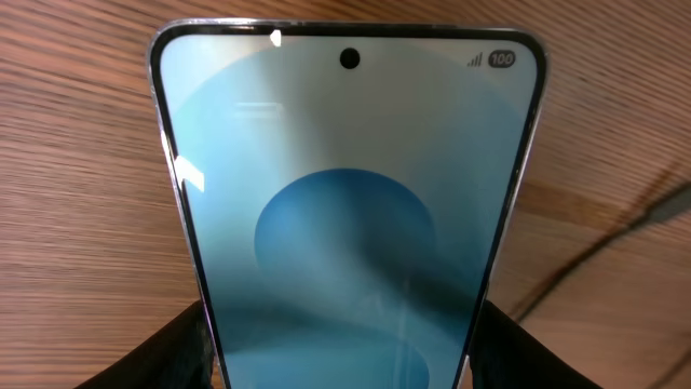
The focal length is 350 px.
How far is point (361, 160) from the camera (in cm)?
6.8
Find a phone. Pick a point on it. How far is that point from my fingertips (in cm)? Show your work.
Where the fingertips would meet: at (342, 319), depth ~ 9.5 cm
Phone: at (347, 128), depth ~ 6.5 cm
Ahead = object depth - fingertip depth = 6.5 - 9.5 = -3.0 cm
Right of the fingertips ~ 0.1 cm
Down from the fingertips ~ -4.6 cm
Straight-line distance = sqrt(ahead**2 + right**2 + down**2) = sqrt((-3.0)**2 + 0.1**2 + (-4.6)**2) = 5.5 cm
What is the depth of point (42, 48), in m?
0.10
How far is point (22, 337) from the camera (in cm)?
14.8
